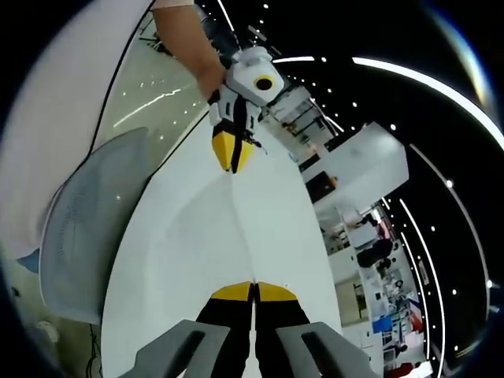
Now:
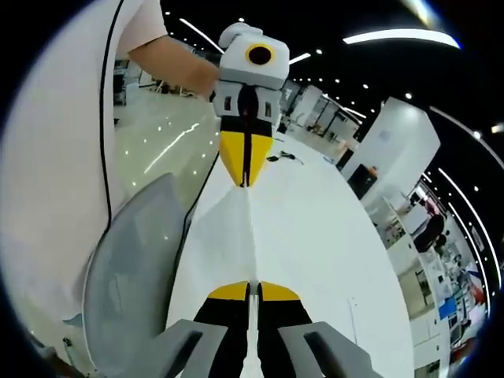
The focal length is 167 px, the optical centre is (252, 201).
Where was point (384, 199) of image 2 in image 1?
[337, 209]
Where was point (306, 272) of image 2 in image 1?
[246, 250]
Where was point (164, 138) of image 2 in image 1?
[143, 96]
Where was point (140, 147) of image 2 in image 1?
[118, 99]
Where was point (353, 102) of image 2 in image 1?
[336, 115]
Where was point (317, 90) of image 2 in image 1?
[307, 92]
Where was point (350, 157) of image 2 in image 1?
[314, 162]
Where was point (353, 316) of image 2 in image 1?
hidden
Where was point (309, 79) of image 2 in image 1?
[302, 80]
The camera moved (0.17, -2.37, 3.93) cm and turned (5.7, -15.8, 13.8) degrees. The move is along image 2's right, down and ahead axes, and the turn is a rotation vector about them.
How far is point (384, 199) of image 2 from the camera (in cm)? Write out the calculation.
Match in image 1: (337, 209)
Lens distortion: too large to triangulate
Depth ≈ 216.4 cm
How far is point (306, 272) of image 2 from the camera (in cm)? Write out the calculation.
Match in image 1: (246, 250)
Lens distortion: too large to triangulate
Depth ≈ 48.7 cm
